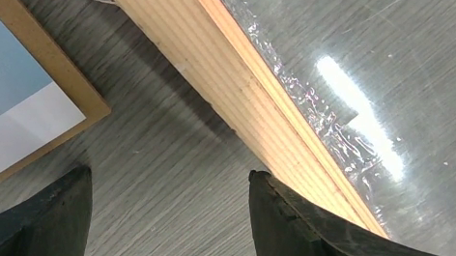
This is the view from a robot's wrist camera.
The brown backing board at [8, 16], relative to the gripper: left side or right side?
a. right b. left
b
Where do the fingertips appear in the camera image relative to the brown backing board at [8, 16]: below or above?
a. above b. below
b
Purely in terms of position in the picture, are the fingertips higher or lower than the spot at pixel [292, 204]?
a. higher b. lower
a
